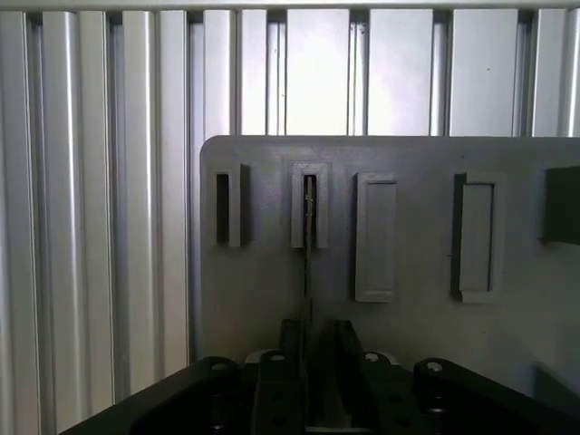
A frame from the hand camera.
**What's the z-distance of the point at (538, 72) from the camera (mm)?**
170

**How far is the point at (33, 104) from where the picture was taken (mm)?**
179

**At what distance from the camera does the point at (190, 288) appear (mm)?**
181

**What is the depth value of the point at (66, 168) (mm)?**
180

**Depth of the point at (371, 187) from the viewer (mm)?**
159

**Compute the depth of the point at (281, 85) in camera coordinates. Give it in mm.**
175

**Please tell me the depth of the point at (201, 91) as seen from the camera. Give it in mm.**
177

